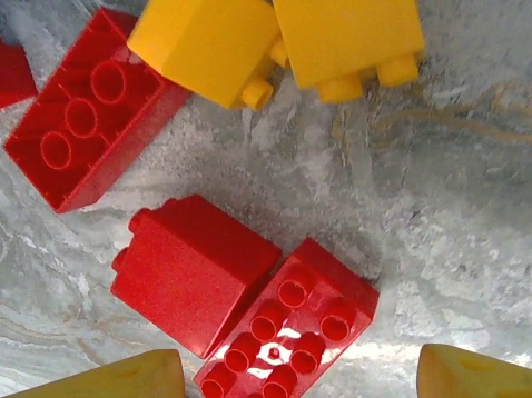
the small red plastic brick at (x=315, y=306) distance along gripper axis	3.8 centimeters
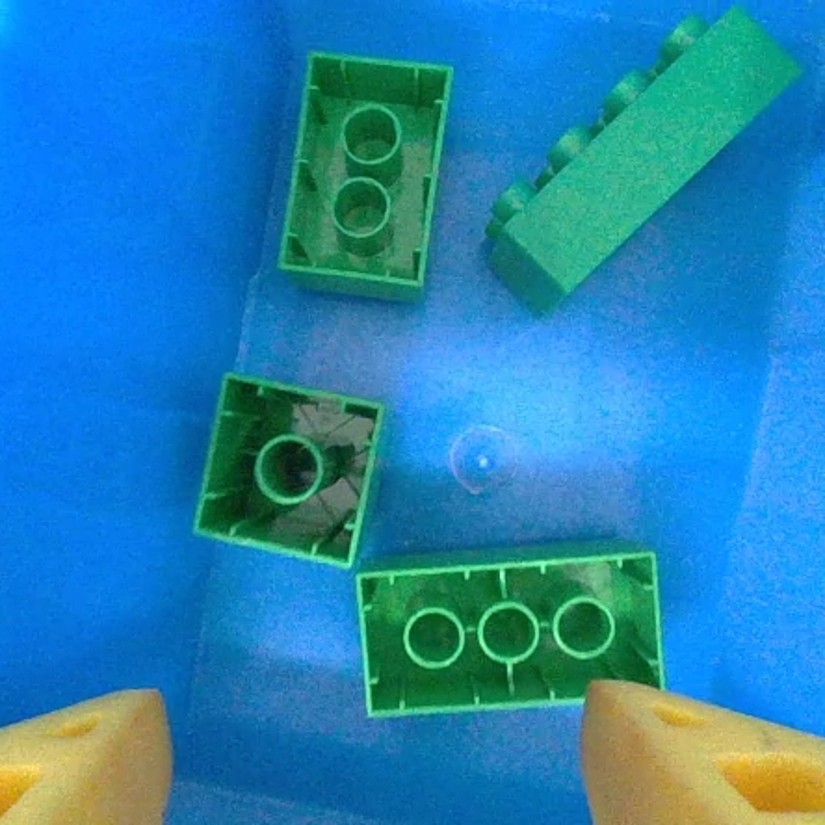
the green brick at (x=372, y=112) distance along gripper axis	9.7 centimeters
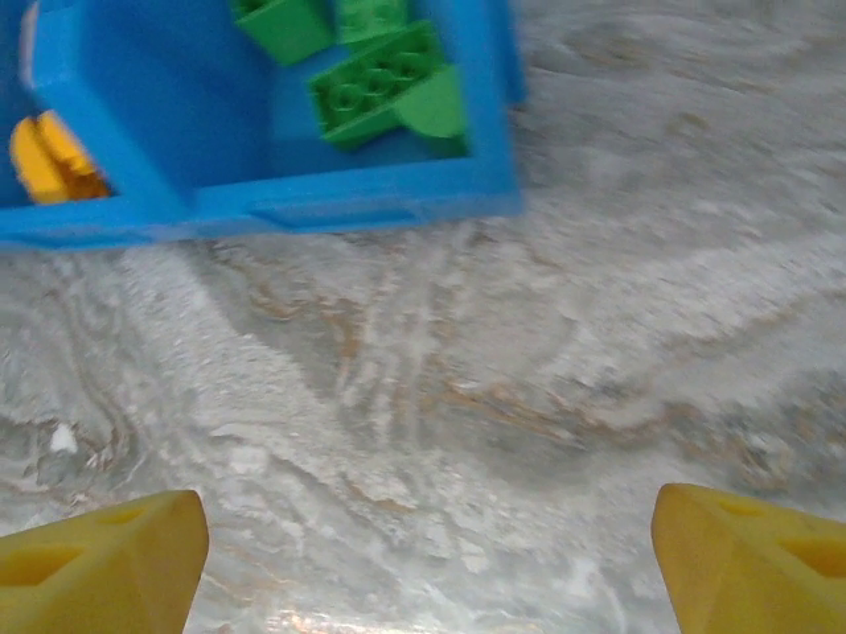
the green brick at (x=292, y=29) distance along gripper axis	21.5 centimeters
